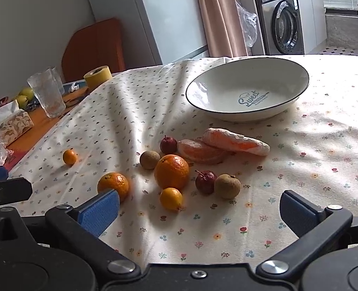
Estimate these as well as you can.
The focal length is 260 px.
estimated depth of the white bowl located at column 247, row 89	44.9 centimeters
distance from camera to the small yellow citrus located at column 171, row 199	27.5 centimeters
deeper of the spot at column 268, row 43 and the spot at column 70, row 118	The spot at column 268, row 43
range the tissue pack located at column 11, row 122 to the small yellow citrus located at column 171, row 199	57.2 centimeters
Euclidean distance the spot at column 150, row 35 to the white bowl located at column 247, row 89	83.1 centimeters
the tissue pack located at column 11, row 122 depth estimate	60.7 centimeters
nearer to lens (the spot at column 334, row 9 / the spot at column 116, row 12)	The spot at column 116, row 12
